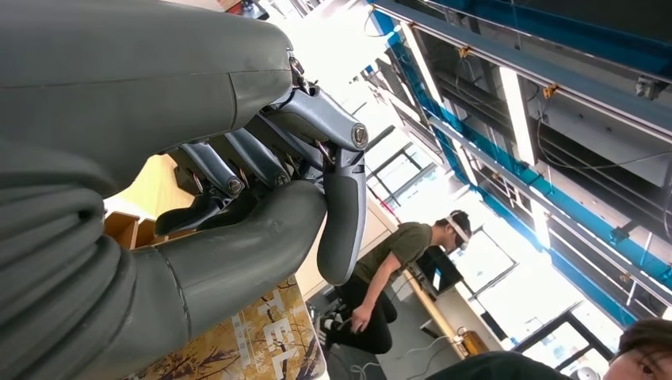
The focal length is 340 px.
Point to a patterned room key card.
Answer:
(261, 340)

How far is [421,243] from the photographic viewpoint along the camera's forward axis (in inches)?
69.11
